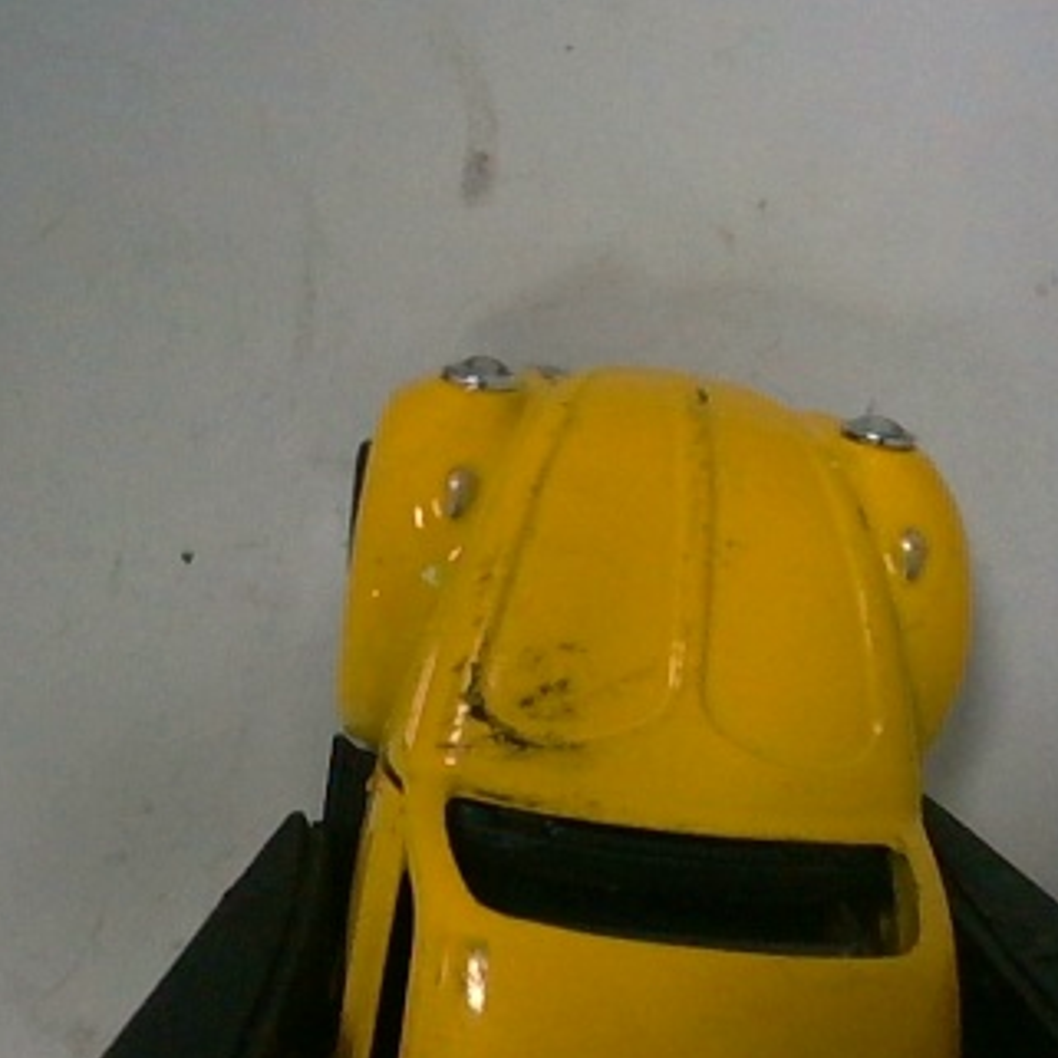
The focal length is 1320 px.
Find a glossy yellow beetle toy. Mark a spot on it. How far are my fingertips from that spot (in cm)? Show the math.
Where the fingertips would meet: at (539, 834), depth ≈ 10.0 cm
Glossy yellow beetle toy: at (657, 637), depth ≈ 8.7 cm
Ahead = object depth - fingertip depth = 8.7 - 10.0 = -1.3 cm
Right of the fingertips ≈ 0.7 cm
Down from the fingertips ≈ -1.6 cm
Straight-line distance = sqrt(ahead^2 + right^2 + down^2) = sqrt((-1.3)^2 + 0.7^2 + (-1.6)^2) = 2.2 cm
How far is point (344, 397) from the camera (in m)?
0.123
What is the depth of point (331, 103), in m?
0.129
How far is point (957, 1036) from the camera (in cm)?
7.9
